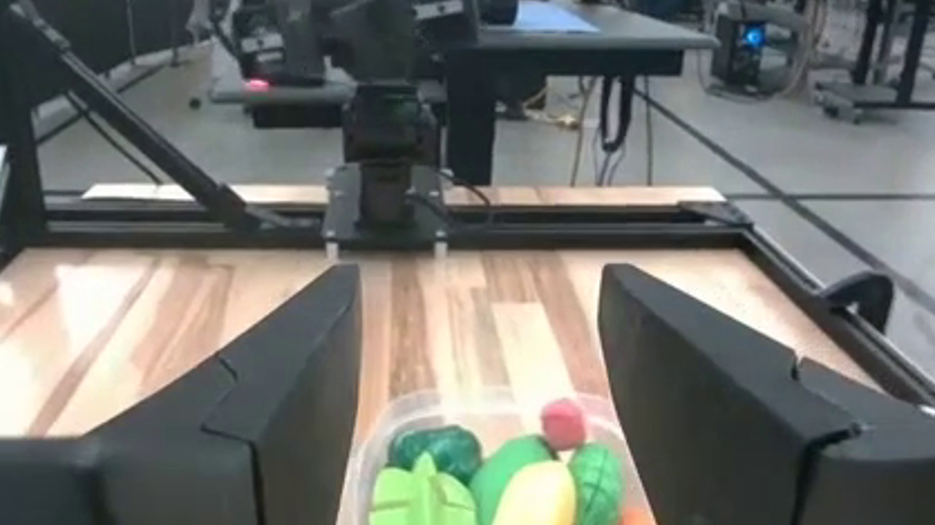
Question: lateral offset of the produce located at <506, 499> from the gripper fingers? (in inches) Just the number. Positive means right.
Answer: +1.2

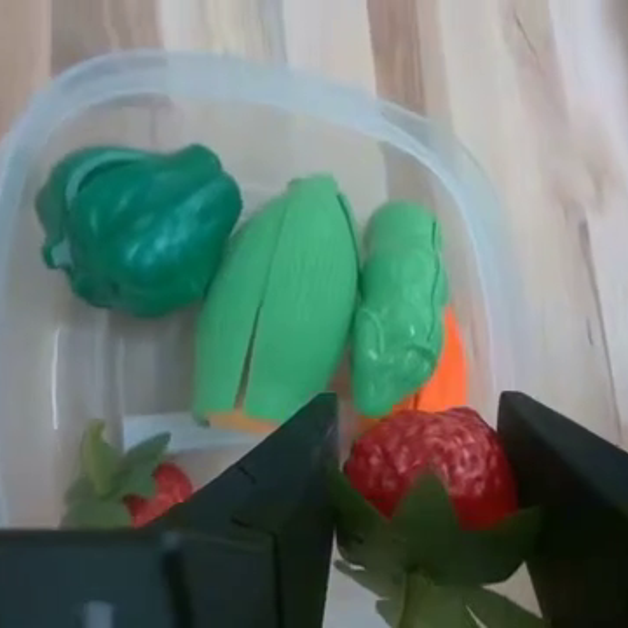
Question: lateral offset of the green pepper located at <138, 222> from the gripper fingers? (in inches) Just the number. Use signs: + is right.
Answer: -2.8

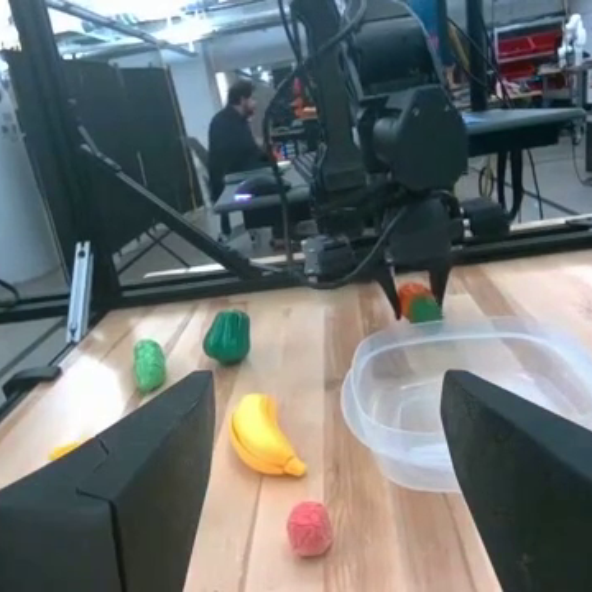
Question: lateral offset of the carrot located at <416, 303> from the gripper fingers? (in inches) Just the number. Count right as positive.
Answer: +5.0

